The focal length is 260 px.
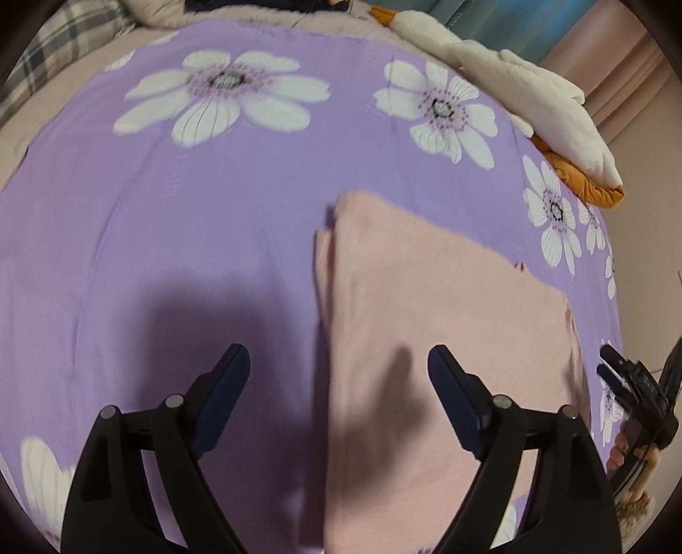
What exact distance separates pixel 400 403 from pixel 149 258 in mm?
172

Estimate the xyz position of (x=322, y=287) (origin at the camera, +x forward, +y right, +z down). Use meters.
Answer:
(0.159, -0.012, 0.006)

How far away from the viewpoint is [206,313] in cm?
12.9

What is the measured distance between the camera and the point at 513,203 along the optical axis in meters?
0.33

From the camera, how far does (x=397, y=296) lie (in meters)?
0.18

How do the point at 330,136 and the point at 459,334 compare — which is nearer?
the point at 459,334

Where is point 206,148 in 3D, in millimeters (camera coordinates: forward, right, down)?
(171, -109, -105)

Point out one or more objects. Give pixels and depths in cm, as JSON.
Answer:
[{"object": "purple flowered sheet", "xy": [170, 222], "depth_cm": 13.8}]

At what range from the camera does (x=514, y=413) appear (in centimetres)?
6.3

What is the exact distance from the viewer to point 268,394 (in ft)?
0.41

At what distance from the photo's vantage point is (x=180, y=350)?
0.12 m

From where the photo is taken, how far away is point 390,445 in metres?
0.13

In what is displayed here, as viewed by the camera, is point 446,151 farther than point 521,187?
No

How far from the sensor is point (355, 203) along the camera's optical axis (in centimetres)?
18.4

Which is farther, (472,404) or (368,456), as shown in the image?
(368,456)

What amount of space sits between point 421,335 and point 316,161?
165 millimetres

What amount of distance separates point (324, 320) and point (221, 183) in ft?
0.39

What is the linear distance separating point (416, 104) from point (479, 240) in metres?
0.24
